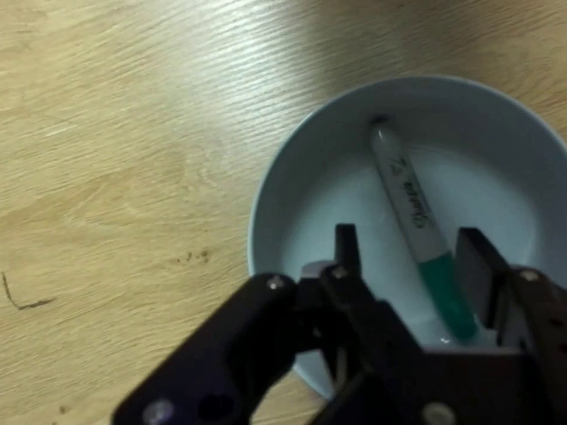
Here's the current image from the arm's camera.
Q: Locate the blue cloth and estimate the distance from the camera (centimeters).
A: I can't tell, because I don't see any blue cloth.
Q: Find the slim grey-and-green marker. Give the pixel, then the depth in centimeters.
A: (x=413, y=207), 26.3 cm
